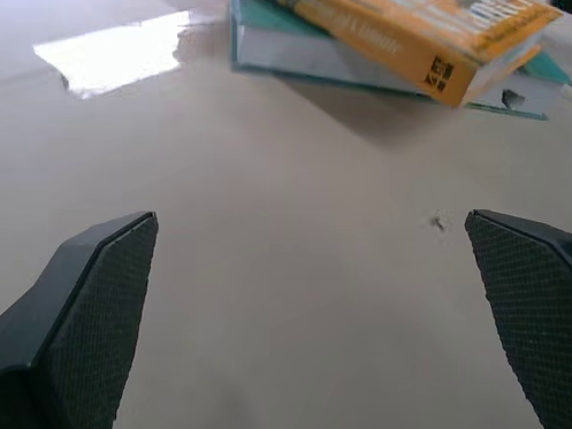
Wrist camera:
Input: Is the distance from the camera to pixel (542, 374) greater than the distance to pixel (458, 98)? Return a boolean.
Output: false
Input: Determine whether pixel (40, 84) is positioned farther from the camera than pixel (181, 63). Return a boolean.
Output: false
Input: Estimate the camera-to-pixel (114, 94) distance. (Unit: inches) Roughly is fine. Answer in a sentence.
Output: I'd estimate 9 inches.
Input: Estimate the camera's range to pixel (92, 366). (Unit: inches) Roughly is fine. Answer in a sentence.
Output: It's roughly 3 inches from the lens.
